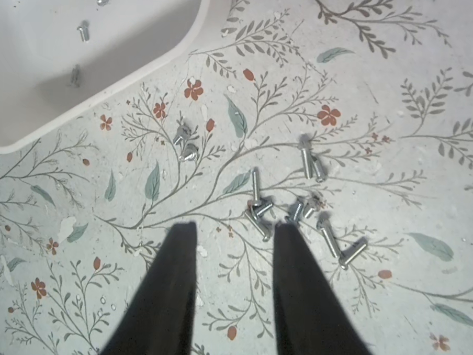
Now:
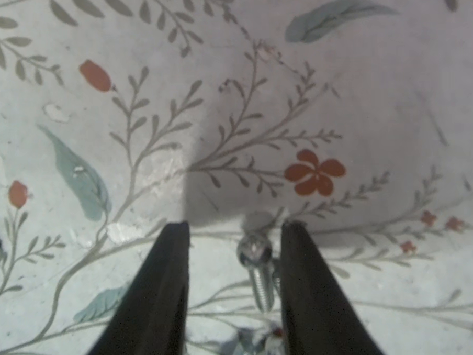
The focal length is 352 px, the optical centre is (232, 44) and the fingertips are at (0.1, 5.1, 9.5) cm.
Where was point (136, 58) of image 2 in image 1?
[264, 68]
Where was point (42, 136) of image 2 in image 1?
[224, 99]
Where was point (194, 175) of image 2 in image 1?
[282, 116]
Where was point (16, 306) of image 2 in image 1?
[197, 184]
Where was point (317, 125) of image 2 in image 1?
[329, 94]
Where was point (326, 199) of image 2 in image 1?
[333, 127]
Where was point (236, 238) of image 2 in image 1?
[297, 145]
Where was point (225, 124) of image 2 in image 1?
[295, 94]
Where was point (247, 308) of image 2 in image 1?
[301, 184]
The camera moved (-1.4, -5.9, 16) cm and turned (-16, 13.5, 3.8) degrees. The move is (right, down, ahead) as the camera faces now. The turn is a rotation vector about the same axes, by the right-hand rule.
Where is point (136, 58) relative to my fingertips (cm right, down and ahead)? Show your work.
Match in image 1: (264, 68)
Lens distortion: small
Without the rotation = (264, 68) rotated by (16, -13.5, -3.8) degrees = (178, -31)
Shift in y = -31 - 58 = -89 px
Pixels from centre = -31 - 44 = -75 px
Depth = (focal length × move down - pixels from centre × move ahead) / shift = (352 × (-5.9) - (-75) × 16) / (-89) = (-2076.8 - (-1200)) / (-89) = -876.8 / (-89) = 9.9 cm
Right of the camera = (x - centre x) × depth / focal length = (136 - 232) × 9.9 / 352 = -2.7 cm
Down from the camera = (y - centre y) × depth / focal length = (58 - 44) × 9.9 / 352 = 0.4 cm
From the fingertips = (right, down, depth) - fingertips = (-2.7, 0.4, 9.9) - (0.1, 5.1, 9.5) = (-2.8, -4.7, 0.4) cm
Between the fingers? no
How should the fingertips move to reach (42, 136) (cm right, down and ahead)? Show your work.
Match in image 1: (224, 99)
Lens distortion: small
Without the rotation = (224, 99) rotated by (16, -13.5, -3.8) degrees = (139, 3)
Shift in y = 3 - 136 = -133 px
Pixels from centre = 3 - 44 = -41 px
Depth = (focal length × move down - pixels from centre × move ahead) / shift = (352 × (-5.9) - (-41) × 16) / (-133) = (-2076.8 - (-656)) / (-133) = -1420.8 / (-133) = 10.7 cm
Right of the camera ≈ -5.8 cm
Down from the camera ≈ 2.6 cm
From the fingertips = (right, down, depth) - fingertips = (-5.8, 2.6, 10.7) - (0.1, 5.1, 9.5) = (-5.9, -2.5, 1.2) cm
Between the fingers? no
